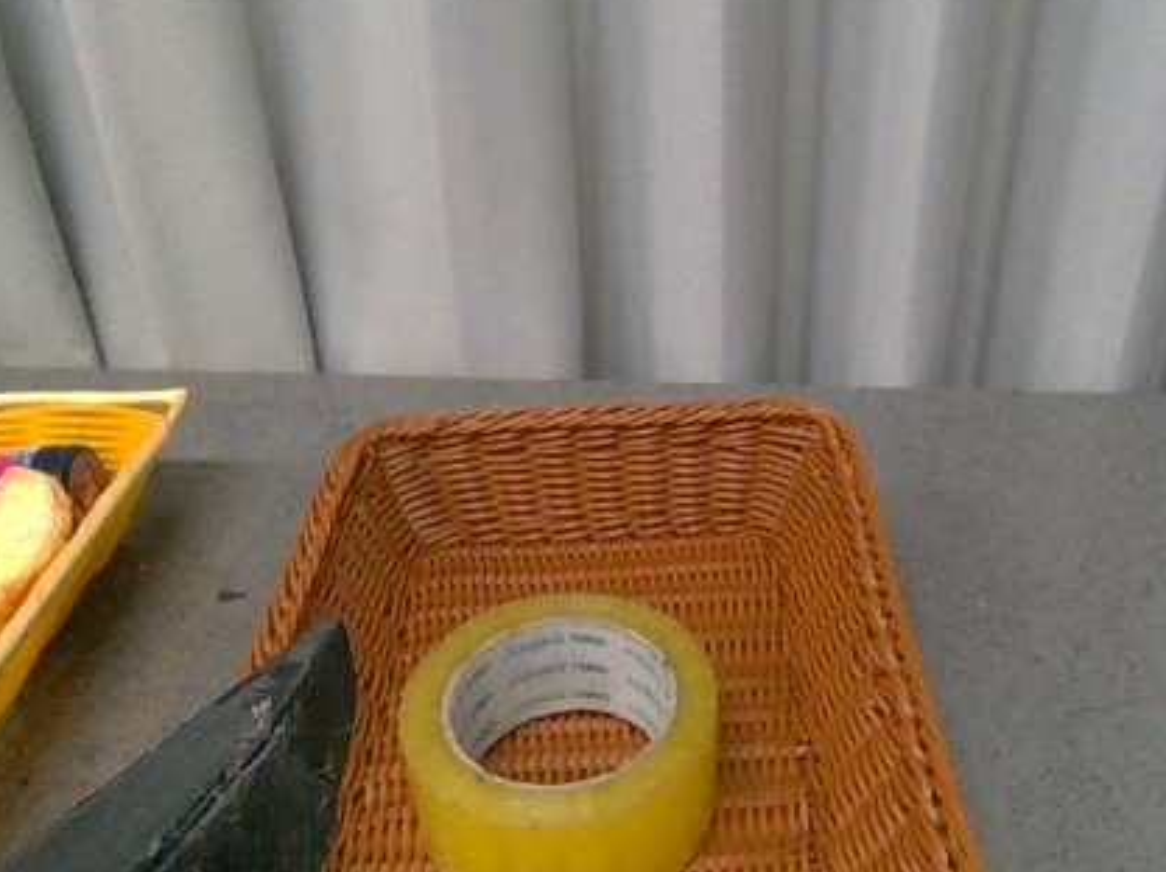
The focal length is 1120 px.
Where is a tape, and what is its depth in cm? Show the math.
Location: (571, 851)
Edge pixels: (406, 757), (714, 757)
Apparent span = 714 - 406 = 308 px
Actual span: about 10.3 cm
Depth = focal length * actual span / apparent span = 1120 * 10.3 / 308 = 37.5 cm
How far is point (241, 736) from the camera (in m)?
0.082
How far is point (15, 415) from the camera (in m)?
0.578
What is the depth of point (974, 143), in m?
0.653
